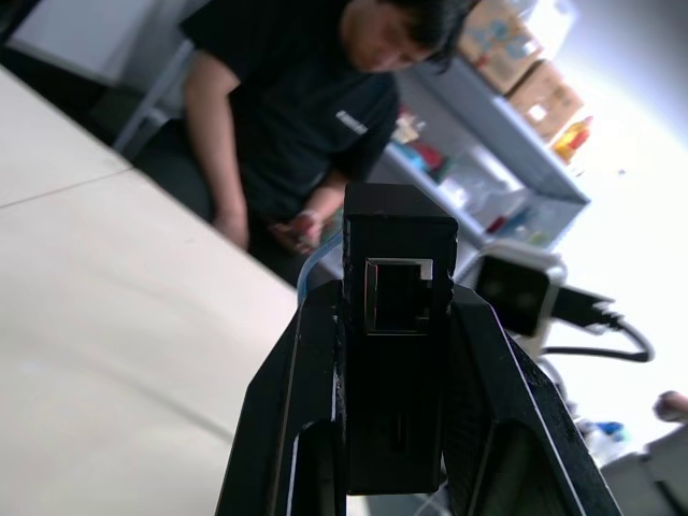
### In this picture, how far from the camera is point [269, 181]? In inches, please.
Looks like 40.0 in.

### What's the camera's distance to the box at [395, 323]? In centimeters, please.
8.1 cm, roughly.

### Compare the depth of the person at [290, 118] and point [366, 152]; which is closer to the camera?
The person at [290, 118].

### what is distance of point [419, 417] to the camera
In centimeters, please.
Looks like 8.4 cm.

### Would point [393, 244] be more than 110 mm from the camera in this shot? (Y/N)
N

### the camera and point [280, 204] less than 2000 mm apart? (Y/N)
Y

